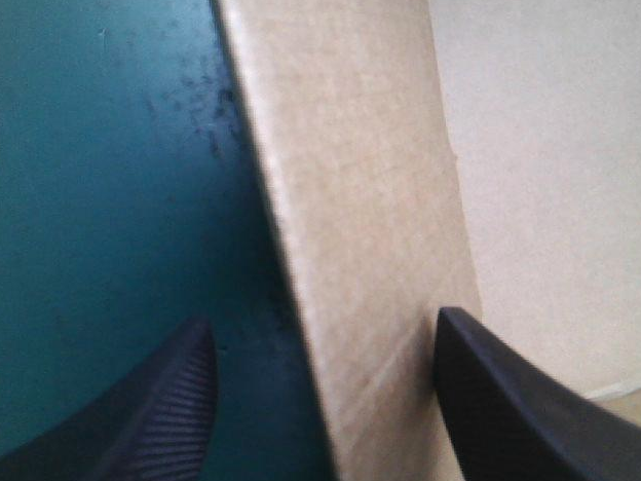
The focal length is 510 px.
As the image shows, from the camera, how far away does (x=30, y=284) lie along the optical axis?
180mm

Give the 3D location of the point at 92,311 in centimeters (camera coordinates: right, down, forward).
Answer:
(-8.1, 2.5, 18.4)

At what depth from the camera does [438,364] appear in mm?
116

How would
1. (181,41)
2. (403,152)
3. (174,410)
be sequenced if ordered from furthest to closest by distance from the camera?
(181,41) → (403,152) → (174,410)

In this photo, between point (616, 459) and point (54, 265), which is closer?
point (616, 459)

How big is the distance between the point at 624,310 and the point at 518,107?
0.297ft

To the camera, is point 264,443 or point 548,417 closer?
point 548,417

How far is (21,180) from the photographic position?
6.90 inches

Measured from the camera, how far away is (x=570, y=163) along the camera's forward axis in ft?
0.634

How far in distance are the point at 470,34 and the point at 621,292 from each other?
0.116 metres

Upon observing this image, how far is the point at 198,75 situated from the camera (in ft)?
0.584

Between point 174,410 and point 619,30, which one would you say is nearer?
point 174,410

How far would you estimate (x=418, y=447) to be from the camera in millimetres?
114

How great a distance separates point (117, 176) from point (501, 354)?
0.463ft

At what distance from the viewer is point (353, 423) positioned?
0.294ft

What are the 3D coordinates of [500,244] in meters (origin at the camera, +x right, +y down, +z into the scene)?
(0.069, 0.001, 0.195)

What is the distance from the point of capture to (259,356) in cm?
19.4

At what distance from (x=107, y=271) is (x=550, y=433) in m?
0.156

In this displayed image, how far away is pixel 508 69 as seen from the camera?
186 millimetres

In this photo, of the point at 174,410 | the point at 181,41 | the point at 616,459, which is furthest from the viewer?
the point at 181,41

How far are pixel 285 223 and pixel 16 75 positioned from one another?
144 millimetres

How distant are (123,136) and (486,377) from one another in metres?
0.144

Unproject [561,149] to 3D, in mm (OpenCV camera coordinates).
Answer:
(91, -35, 192)
